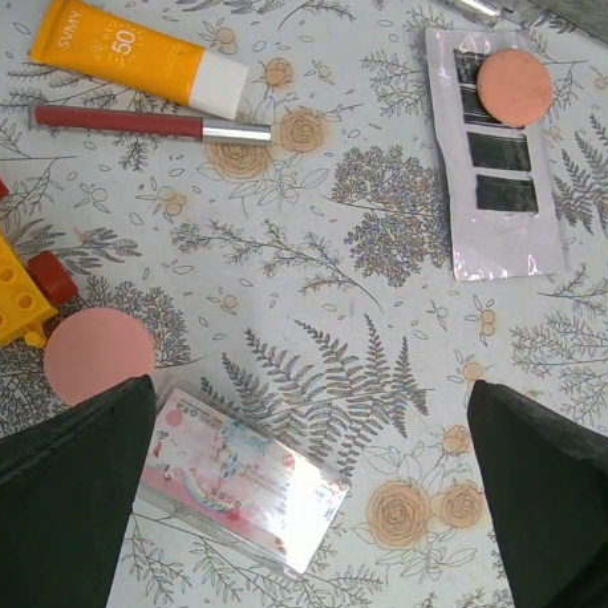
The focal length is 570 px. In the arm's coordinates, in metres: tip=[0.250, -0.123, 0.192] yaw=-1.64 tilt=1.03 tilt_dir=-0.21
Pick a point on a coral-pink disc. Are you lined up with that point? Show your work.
Coral-pink disc: at (98, 345)
Going straight down, the gripper lands at: (240, 401)
Offset right in the image ≈ -0.076 m
Offset up in the image ≈ 0.028 m
Image right, in the arm's axes = (cos(yaw), sin(yaw)) = (cos(-1.64), sin(-1.64)) = (-0.069, -0.998)
Image up, in the arm's axes = (-sin(yaw), cos(yaw)) = (0.998, -0.069)
Move = offset right × image right + offset up × image up = -0.076 × (-0.069, -0.998) + 0.028 × (0.998, -0.069) = (0.033, 0.074) m
Target = tip + move = (0.250, -0.123) + (0.033, 0.074) = (0.283, -0.049) m
Distance to move = √(0.033² + 0.074²) = 0.081 m
Lined up (within 0.02 m)? 0.081 ≥ 0.02, so no
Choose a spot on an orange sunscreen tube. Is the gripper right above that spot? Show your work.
Orange sunscreen tube: at (90, 43)
Going straight down, the gripper lands at: (240, 401)
Offset right in the image ≈ -0.089 m
Offset up in the image ≈ 0.195 m
Image right, in the arm's axes = (cos(yaw), sin(yaw)) = (cos(-1.64), sin(-1.64)) = (-0.069, -0.998)
Image up, in the arm's axes = (-sin(yaw), cos(yaw)) = (0.998, -0.069)
Move = offset right × image right + offset up × image up = -0.089 × (-0.069, -0.998) + 0.195 × (0.998, -0.069) = (0.201, 0.075) m
Target = tip + move = (0.250, -0.123) + (0.201, 0.075) = (0.451, -0.048) m
Distance to move = √(0.201² + 0.075²) = 0.215 m
Lined up (within 0.02 m)? 0.215 ≥ 0.02, so no
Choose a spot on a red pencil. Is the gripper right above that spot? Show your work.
Red pencil: at (215, 132)
Going straight down, the gripper lands at: (240, 401)
Offset right in the image ≈ -0.020 m
Offset up in the image ≈ 0.152 m
Image right, in the arm's axes = (cos(yaw), sin(yaw)) = (cos(-1.64), sin(-1.64)) = (-0.069, -0.998)
Image up, in the arm's axes = (-sin(yaw), cos(yaw)) = (0.998, -0.069)
Move = offset right × image right + offset up × image up = -0.020 × (-0.069, -0.998) + 0.152 × (0.998, -0.069) = (0.153, 0.009) m
Target = tip + move = (0.250, -0.123) + (0.153, 0.009) = (0.403, -0.114) m
Distance to move = √(0.153² + 0.009²) = 0.153 m
Lined up (within 0.02 m)? 0.153 ≥ 0.02, so no
